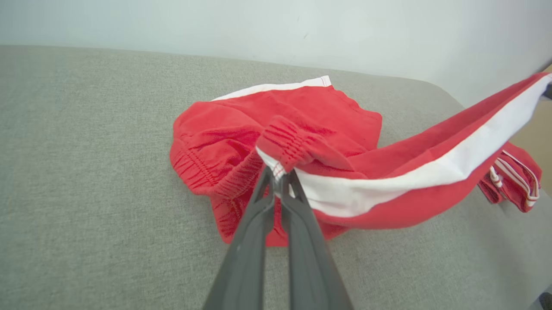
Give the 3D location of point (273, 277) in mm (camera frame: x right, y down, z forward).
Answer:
(-2, 99, 161)

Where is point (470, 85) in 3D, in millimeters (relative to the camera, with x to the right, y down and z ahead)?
(838, -278, 862)

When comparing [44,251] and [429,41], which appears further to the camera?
[429,41]

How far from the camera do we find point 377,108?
35.2 cm

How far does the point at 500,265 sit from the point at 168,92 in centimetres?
45.3

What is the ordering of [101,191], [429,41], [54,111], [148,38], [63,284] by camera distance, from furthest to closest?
[429,41] → [148,38] → [54,111] → [101,191] → [63,284]

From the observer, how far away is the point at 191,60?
314 mm

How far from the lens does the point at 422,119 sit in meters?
0.379

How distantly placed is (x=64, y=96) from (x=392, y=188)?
0.307 m

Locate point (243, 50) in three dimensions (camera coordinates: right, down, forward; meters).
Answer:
(-0.076, -0.236, 0.492)

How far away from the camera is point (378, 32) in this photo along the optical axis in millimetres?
554

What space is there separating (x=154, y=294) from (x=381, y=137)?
1.018 feet

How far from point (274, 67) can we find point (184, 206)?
0.278 metres

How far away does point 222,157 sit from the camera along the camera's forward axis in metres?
0.154

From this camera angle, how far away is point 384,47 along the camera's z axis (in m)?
0.598

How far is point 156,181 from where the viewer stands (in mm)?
177

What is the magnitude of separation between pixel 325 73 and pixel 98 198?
15.05 inches

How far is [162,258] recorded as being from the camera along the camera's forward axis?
14.8 centimetres

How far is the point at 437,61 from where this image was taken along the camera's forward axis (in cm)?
70.1

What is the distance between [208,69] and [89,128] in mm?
166

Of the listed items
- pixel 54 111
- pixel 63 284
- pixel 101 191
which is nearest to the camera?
pixel 63 284

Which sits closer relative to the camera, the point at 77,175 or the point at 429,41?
the point at 77,175

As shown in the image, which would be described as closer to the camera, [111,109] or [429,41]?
[111,109]
